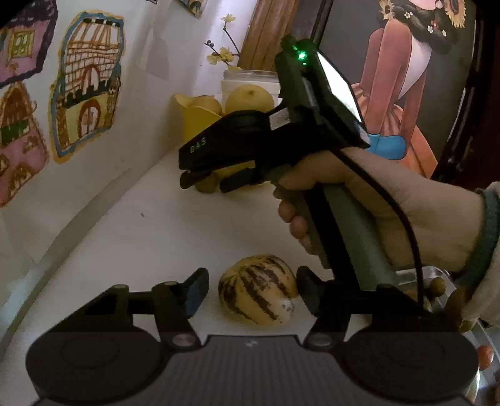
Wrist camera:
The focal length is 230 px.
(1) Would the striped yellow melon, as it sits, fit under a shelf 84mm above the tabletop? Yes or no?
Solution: yes
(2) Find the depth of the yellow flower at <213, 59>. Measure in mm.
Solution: 290mm
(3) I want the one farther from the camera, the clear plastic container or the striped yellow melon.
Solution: the clear plastic container
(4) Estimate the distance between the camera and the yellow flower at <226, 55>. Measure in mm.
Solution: 294mm
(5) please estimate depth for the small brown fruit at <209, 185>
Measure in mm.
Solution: 282mm
